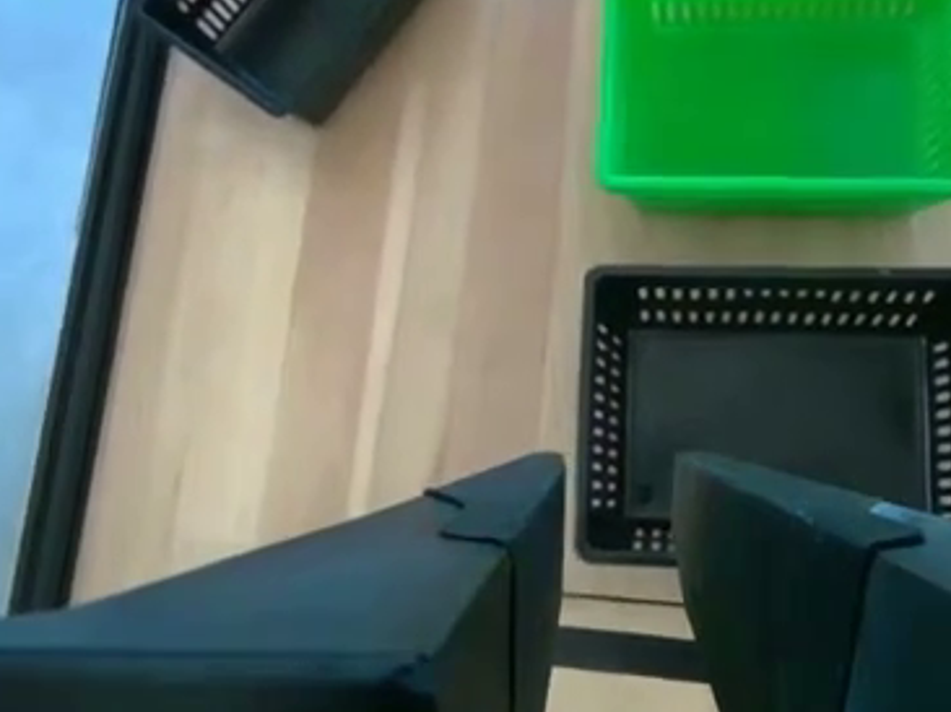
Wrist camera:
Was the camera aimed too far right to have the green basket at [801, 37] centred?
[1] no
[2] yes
[1] no
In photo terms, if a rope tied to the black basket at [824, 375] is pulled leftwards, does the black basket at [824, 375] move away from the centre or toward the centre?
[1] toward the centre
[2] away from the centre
[1] toward the centre
